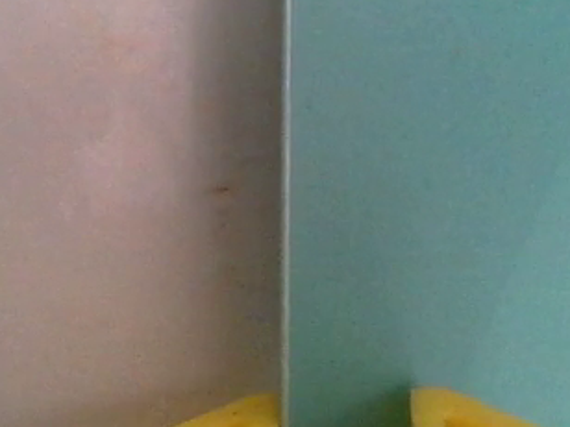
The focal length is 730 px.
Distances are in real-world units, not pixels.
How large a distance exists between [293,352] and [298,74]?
35 mm

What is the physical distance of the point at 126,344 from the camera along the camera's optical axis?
92 millimetres

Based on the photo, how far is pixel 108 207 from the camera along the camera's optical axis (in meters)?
0.088

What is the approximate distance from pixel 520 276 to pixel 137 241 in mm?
53

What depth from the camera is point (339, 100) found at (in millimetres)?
91

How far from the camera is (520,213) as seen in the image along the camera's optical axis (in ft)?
0.331

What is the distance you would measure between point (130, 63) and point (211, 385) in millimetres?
42

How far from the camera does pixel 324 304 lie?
9.5cm

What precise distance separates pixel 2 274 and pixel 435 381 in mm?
58

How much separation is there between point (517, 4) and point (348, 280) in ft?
0.142

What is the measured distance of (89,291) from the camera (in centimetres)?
8.9

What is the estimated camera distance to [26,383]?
0.089 meters

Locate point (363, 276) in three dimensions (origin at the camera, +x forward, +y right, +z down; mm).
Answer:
(96, 10, 8)

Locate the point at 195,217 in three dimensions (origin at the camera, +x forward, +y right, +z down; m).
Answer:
(0.092, -0.011, 0.000)

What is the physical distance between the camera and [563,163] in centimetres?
10.1

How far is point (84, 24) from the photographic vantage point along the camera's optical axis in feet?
0.273

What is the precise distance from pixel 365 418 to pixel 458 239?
0.089 ft

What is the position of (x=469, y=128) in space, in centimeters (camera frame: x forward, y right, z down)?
(9.6, 2.5, -1.1)
